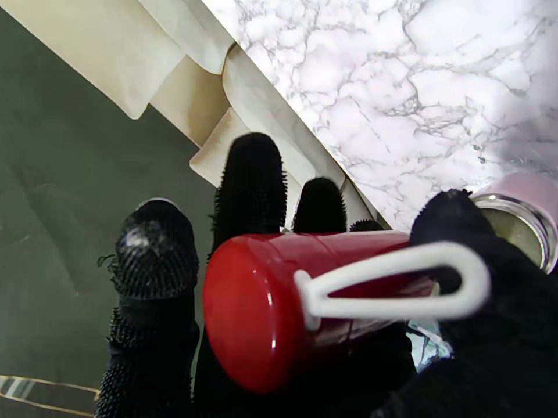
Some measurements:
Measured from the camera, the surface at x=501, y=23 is 24 cm away.
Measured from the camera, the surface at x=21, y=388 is 52 cm away.
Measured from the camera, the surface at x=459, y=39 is 28 cm away.
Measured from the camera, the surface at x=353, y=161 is 61 cm away.
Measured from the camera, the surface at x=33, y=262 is 49 cm away.
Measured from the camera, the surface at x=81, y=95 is 48 cm away.
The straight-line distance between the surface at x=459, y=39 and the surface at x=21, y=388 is 76 cm.
